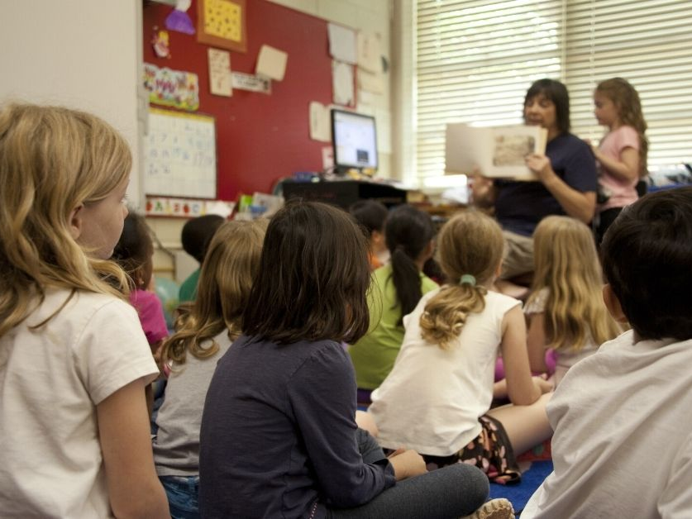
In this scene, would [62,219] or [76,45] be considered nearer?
[62,219]

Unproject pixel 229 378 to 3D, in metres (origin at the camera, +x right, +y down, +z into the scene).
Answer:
(-0.17, 0.18, 1.15)

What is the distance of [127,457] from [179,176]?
3.14m

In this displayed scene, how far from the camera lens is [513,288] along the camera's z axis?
2932 millimetres

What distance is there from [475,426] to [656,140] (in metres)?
3.24

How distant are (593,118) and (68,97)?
3.22 m

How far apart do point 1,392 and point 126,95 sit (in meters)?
2.06

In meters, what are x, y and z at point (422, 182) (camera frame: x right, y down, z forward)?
(0.53, -0.54, 5.32)

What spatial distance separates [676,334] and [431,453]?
3.24 ft

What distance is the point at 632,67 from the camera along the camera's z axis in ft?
14.8

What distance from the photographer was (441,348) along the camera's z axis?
178 centimetres

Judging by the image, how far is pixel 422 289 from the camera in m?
2.40

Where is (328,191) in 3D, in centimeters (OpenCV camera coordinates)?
(-9, -36, 402)

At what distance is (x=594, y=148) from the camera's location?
333cm

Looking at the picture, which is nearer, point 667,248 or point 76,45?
point 667,248

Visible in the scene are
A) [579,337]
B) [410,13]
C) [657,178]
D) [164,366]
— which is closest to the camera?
[164,366]

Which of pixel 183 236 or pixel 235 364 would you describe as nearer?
pixel 235 364

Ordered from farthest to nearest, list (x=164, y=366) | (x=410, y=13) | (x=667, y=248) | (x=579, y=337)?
1. (x=410, y=13)
2. (x=579, y=337)
3. (x=164, y=366)
4. (x=667, y=248)

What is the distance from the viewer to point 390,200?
4.16 metres

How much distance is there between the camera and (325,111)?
15.5ft

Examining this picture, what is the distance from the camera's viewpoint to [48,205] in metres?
0.90

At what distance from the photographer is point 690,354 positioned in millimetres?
782

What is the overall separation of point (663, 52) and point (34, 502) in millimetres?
4423
